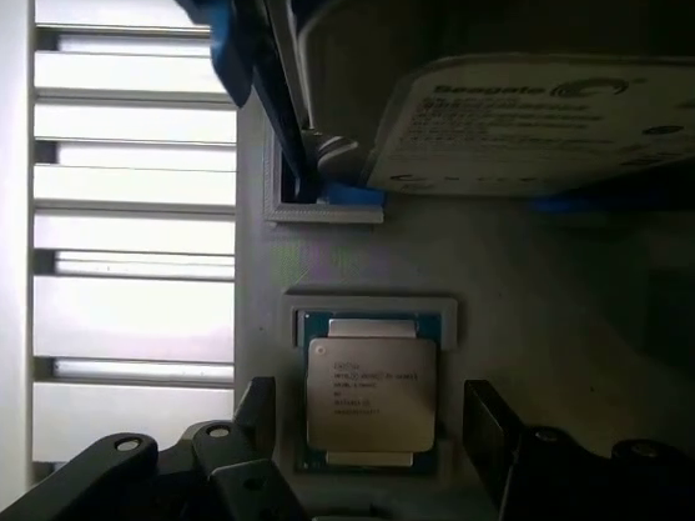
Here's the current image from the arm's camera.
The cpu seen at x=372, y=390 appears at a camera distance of 16.0 cm.
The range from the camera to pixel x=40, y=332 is 17.6 cm.
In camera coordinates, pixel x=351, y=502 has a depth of 17.5 cm.
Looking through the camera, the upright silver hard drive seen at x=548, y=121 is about 7.2 cm away.
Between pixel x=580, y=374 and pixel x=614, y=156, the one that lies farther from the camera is pixel x=580, y=374.
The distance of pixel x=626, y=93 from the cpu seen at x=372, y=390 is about 12.1 cm.
